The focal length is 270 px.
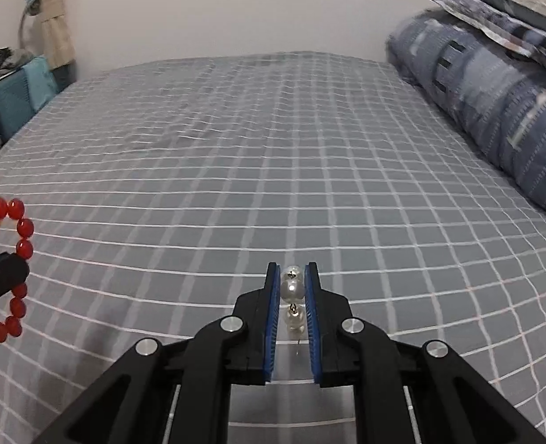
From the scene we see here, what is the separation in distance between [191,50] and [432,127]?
91.3 centimetres

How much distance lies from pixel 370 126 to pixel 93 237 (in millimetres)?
575

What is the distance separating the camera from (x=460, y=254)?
273 mm

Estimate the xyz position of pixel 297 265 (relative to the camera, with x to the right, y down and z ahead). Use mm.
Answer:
(25, 45, 281)

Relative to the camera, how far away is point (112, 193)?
39.0 centimetres

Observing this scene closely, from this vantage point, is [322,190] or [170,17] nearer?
[322,190]

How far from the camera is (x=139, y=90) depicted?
0.761 meters

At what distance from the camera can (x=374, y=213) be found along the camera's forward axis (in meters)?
0.342

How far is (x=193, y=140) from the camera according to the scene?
51.9 centimetres

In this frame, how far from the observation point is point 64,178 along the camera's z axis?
0.433m

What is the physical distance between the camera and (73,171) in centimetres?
45.2

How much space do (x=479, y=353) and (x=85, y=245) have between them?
1.521 ft

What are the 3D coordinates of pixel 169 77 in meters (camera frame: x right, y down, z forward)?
(-0.368, -0.493, 0.807)

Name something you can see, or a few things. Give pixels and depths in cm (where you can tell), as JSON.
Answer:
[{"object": "pearl earring", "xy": [292, 291], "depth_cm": 11.1}, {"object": "bracelet", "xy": [24, 249]}]

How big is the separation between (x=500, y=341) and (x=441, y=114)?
678mm

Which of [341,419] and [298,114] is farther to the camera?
[298,114]

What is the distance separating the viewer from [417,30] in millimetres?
626

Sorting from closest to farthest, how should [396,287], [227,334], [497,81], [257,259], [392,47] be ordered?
[227,334] < [396,287] < [257,259] < [497,81] < [392,47]
